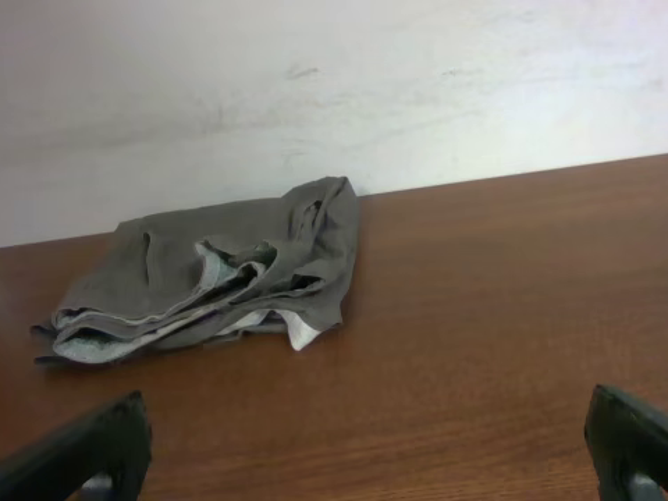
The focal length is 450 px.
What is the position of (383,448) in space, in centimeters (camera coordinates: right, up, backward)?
(3.2, -12.6, -28.4)

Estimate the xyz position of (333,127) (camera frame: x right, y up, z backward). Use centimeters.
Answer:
(0.0, 15.7, -58.0)

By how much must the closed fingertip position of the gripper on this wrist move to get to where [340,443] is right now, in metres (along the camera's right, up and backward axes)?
(-0.002, -0.091, -0.198)

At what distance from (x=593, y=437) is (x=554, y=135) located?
580 mm

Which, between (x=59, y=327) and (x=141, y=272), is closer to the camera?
(x=59, y=327)

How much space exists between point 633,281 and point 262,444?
1.099 feet

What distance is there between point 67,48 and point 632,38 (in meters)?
0.674

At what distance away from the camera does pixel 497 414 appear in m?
0.289

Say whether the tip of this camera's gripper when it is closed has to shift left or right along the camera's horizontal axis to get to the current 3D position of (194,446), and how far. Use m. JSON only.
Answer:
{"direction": "left", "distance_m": 0.101}

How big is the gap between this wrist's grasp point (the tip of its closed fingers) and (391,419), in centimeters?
22.4

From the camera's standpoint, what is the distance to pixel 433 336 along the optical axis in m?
0.364

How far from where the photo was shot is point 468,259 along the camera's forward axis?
45.0 centimetres

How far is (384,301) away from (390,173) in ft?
0.806

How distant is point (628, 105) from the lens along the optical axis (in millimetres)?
559

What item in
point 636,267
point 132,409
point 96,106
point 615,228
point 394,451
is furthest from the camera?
point 96,106

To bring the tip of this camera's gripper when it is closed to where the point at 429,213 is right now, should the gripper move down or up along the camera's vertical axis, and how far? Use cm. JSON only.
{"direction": "up", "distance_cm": 7.9}

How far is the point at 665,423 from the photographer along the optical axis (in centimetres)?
6.9

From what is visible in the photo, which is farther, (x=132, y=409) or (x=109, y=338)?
(x=109, y=338)

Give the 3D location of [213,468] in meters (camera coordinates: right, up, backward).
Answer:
(-0.077, -0.140, -0.296)

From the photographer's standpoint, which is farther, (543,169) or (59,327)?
(543,169)

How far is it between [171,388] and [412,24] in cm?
46.0

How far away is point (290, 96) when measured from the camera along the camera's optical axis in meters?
0.563

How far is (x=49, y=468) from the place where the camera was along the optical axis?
7.0 centimetres

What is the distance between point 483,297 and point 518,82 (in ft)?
1.023

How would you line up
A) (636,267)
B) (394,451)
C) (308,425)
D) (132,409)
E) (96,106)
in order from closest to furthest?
1. (132,409)
2. (394,451)
3. (308,425)
4. (636,267)
5. (96,106)

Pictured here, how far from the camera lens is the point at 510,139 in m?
0.583

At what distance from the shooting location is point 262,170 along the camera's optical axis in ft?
1.996
